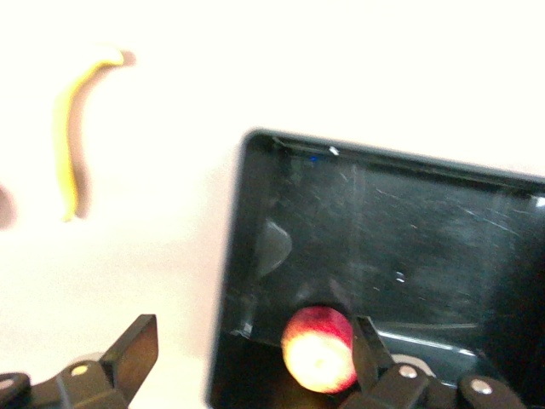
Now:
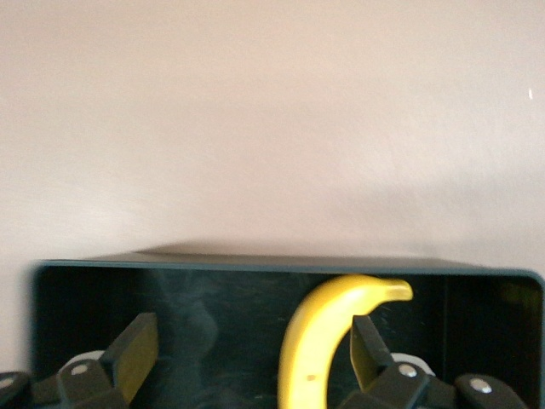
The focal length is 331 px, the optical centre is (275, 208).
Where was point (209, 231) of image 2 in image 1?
[359, 130]
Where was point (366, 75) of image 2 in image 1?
out of view
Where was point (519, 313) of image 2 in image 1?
out of view
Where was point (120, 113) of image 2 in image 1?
out of view
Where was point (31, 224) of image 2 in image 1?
[194, 99]
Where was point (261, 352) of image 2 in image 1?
[384, 249]
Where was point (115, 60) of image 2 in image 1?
out of view
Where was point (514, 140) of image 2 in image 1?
out of view
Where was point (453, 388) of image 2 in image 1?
on the gripper
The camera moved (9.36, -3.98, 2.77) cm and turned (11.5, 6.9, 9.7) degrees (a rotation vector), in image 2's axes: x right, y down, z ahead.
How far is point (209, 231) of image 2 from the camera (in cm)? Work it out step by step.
Same point in image 1: (359, 130)
Lens distortion: small
Corrected for the turn = (359, 130) rotated by (-11.5, -6.9, -9.7) degrees = (308, 189)
Disparity in x = 308 − 209 = 99 px
Pixels from centre = 308 − 275 = 33 px
Depth = (focal length × move right − pixels from centre × move ahead) ÷ disparity = (331 × 9.36 − 33 × 2.77) ÷ 99 = (3098.16 − 91.41) ÷ 99 = 3006.75 ÷ 99 = 30.4 cm
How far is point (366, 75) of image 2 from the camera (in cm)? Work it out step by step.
Same point in image 1: out of view, so can't triangulate
Estimated depth ≈ 29.9 cm
